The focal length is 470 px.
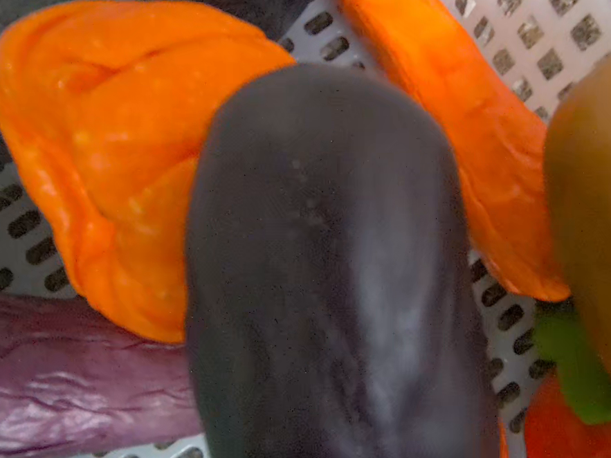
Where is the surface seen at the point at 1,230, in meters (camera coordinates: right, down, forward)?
(-0.092, 0.001, 0.159)

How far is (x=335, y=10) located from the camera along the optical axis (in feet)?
0.527

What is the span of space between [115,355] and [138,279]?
0.031m

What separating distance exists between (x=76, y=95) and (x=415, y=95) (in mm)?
87

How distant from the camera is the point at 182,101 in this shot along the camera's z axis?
0.293 feet

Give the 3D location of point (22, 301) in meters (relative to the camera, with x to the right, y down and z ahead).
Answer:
(-0.065, 0.016, 0.120)

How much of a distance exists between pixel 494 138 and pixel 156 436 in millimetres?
116

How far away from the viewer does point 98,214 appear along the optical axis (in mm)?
98

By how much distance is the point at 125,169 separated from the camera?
0.088 m

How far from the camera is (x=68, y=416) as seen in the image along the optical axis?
0.370ft

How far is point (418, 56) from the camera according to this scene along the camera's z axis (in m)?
0.133

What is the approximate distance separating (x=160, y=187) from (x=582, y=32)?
0.367ft

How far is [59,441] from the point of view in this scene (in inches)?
4.48

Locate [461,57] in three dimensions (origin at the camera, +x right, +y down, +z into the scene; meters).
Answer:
(0.046, -0.047, 0.132)

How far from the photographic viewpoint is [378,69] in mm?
157

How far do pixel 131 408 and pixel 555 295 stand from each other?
113mm

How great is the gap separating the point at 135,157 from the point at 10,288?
0.097 metres

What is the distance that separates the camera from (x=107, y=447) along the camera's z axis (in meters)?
0.119
